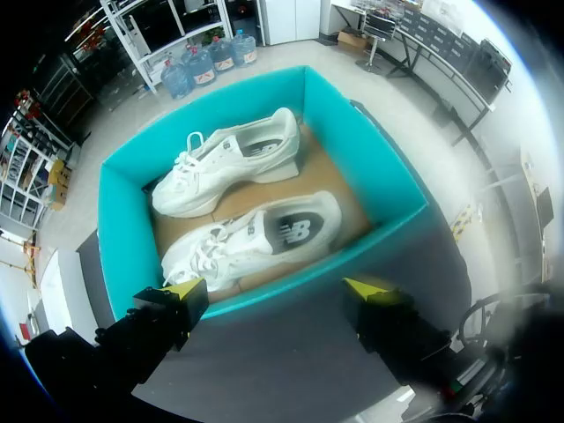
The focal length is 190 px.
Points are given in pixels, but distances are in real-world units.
distance from point (145,239) to point (193,357):
250 millimetres
distance from point (331,361) to point (124,135):
2659 millimetres
distance from point (326,293) to point (176,311):
270 millimetres
